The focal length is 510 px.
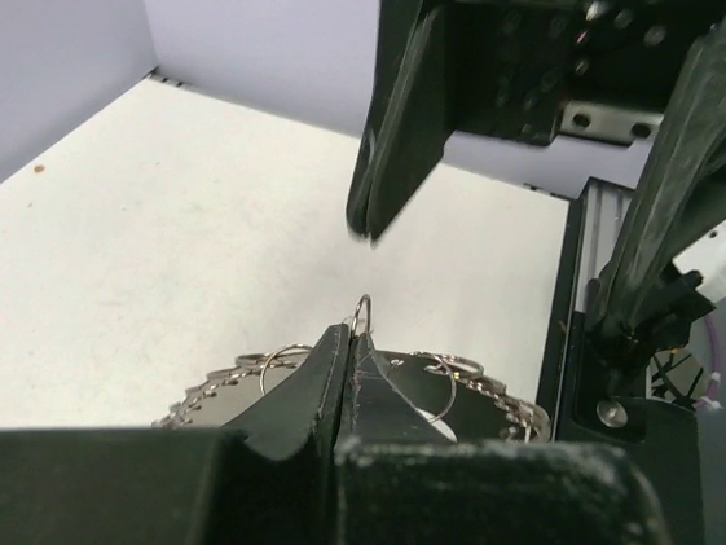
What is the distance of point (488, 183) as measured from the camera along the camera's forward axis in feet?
2.41

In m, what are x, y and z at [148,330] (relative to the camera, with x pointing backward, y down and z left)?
(-0.528, 0.061, 0.224)

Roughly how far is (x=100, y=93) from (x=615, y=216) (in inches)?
31.00

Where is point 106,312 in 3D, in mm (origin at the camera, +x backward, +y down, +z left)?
(-539, 43, 272)

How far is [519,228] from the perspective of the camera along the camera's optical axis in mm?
678

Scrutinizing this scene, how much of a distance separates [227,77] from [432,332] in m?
0.58

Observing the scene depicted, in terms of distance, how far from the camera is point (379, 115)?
158 mm

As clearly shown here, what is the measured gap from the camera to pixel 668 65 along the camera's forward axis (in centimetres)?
16.2

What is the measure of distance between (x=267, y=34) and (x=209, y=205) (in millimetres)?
303

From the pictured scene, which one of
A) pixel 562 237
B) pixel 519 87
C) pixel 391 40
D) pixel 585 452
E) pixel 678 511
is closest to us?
pixel 585 452

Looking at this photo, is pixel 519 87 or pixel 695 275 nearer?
pixel 519 87

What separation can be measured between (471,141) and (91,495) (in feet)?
2.62

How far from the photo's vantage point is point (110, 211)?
636 mm

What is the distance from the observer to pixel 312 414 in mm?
84

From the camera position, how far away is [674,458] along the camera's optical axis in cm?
47.8

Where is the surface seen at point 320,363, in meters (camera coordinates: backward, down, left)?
(-0.112, 0.020, 0.009)

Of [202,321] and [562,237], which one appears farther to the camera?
[562,237]

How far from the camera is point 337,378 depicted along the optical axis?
103 mm

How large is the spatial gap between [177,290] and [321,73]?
0.42 metres

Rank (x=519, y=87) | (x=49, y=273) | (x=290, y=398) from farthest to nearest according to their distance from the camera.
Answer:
1. (x=49, y=273)
2. (x=519, y=87)
3. (x=290, y=398)

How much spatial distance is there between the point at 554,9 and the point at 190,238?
530 millimetres

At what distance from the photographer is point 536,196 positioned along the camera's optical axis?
0.72 metres
